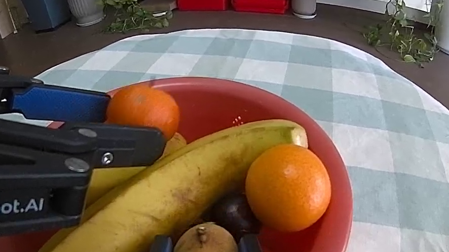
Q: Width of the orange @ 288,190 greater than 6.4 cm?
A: no
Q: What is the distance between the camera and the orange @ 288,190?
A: Its depth is about 12.1 cm.
